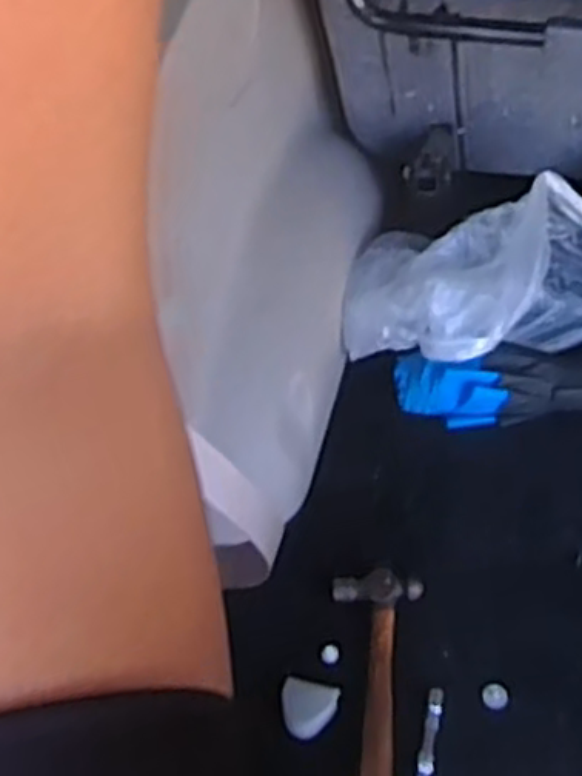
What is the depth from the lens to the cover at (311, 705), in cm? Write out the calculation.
Edge pixels: (304, 679), (304, 741)
Actual size parallel to the image plane ≈ 6.3 cm
Apparent size = 741 − 679 = 62 px
Focal length ≈ 1010 px
Distance = focal length × actual size / apparent size = 1010 × 6.3 / 62 = 102.6 cm
